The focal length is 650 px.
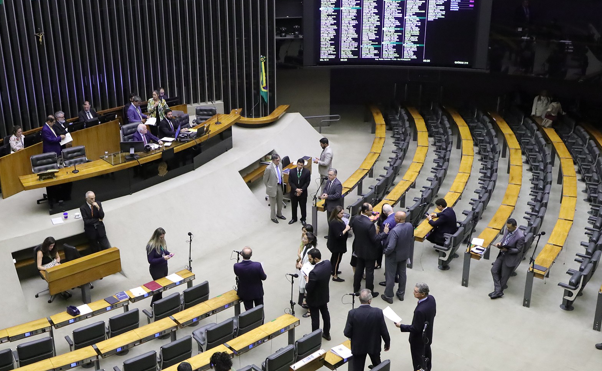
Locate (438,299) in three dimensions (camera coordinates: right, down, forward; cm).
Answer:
(184, 152, 867)

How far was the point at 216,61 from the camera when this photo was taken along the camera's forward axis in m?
15.6

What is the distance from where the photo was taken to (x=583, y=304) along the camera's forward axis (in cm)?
851

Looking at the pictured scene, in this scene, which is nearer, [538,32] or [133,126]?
[133,126]

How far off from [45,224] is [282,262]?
11.5 ft

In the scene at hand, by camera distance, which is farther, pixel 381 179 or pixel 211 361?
pixel 381 179

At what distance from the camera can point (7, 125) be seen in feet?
41.0

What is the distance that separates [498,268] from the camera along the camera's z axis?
344 inches

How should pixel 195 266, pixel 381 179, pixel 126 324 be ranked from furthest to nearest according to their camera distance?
1. pixel 381 179
2. pixel 195 266
3. pixel 126 324

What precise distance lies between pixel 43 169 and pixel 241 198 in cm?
336

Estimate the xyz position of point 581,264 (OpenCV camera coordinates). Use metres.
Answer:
(3.64, 1.03, 8.51)

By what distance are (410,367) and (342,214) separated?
2.46 meters

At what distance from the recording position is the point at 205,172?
11.5 m

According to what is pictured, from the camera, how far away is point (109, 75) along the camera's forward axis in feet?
46.1

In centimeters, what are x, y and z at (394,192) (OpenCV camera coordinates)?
(158, 12, 1101)

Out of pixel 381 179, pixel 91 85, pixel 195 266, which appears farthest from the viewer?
pixel 91 85

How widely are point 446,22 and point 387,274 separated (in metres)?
8.37

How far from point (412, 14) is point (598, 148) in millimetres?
5015

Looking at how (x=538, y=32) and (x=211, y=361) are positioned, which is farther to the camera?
(x=538, y=32)

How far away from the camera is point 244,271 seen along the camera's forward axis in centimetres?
759

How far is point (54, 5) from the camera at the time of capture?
12949mm

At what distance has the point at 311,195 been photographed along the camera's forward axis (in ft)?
40.4

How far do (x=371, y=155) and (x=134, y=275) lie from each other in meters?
5.74
